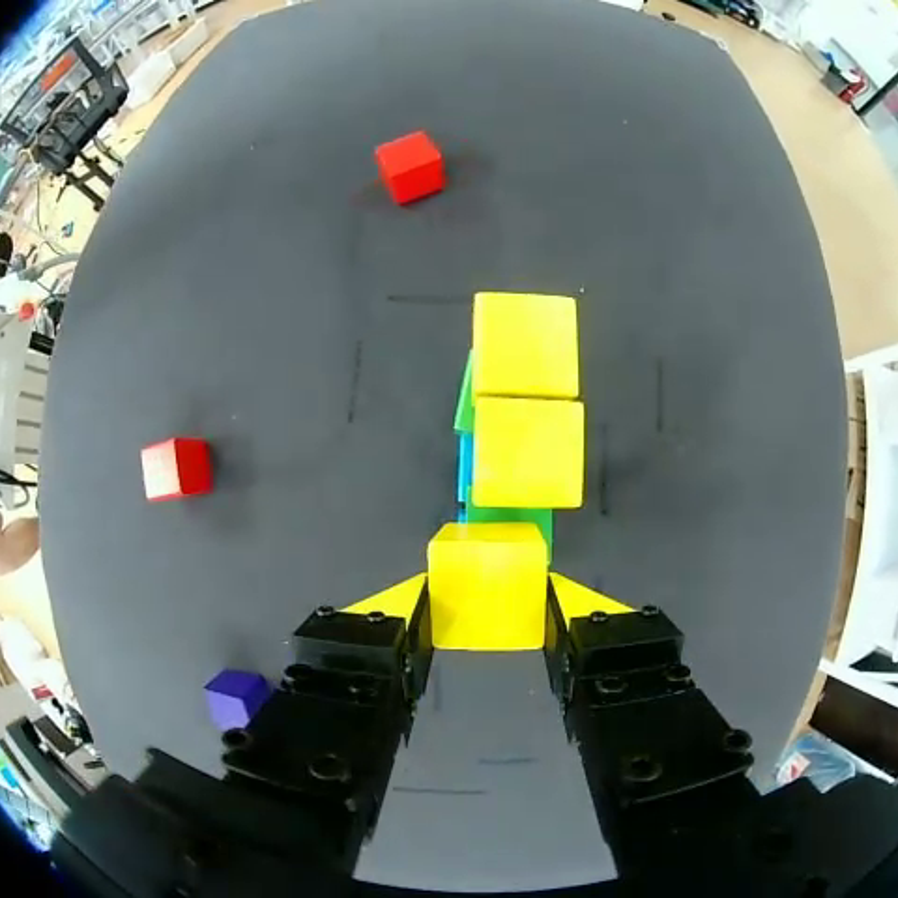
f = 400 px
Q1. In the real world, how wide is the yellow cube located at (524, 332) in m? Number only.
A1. 0.030

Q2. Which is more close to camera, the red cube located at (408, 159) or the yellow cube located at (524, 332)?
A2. yellow cube

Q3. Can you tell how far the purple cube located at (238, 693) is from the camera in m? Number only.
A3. 0.148

